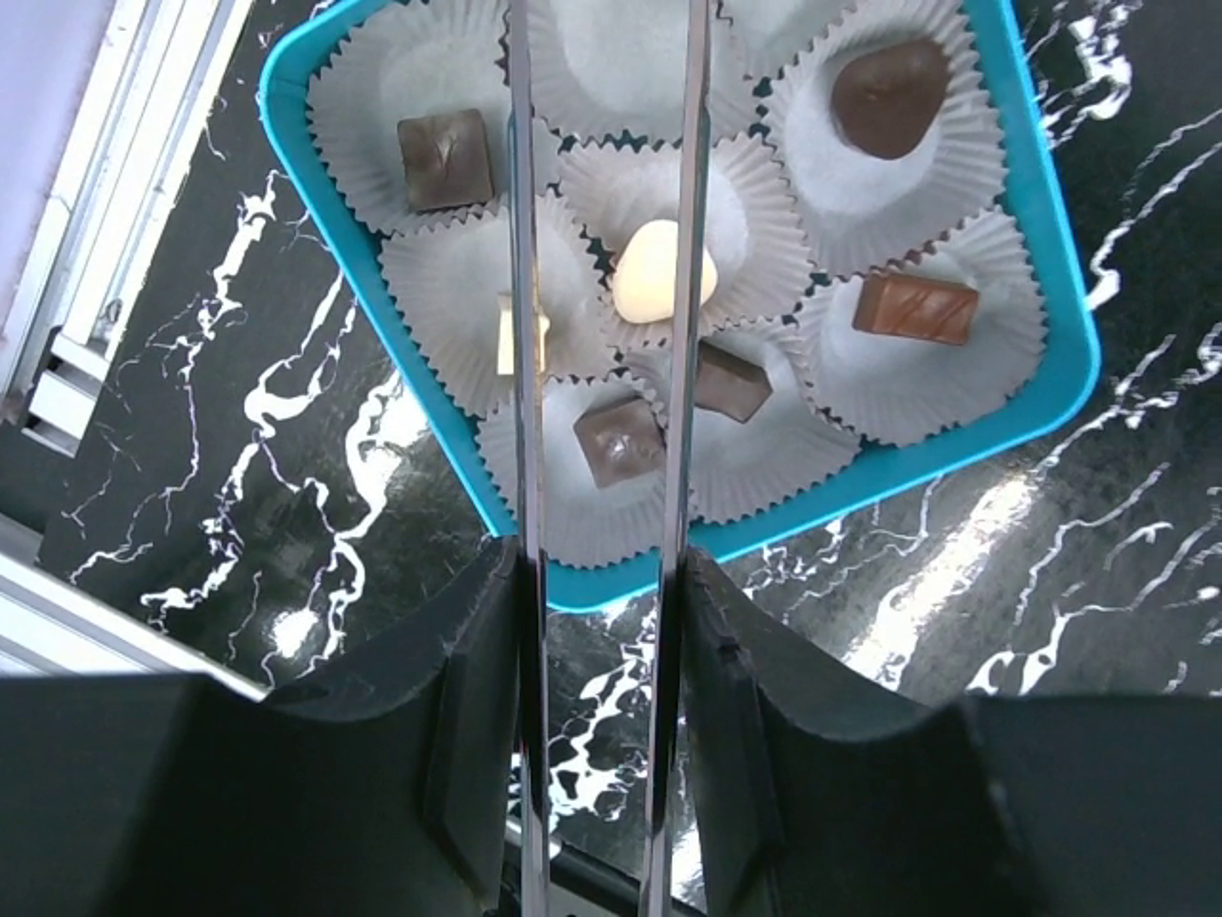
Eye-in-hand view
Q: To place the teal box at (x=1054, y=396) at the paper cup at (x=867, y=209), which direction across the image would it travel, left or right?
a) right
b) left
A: b
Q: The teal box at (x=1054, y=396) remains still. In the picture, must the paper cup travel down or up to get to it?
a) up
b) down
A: b
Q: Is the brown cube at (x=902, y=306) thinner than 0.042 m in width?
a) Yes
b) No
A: a
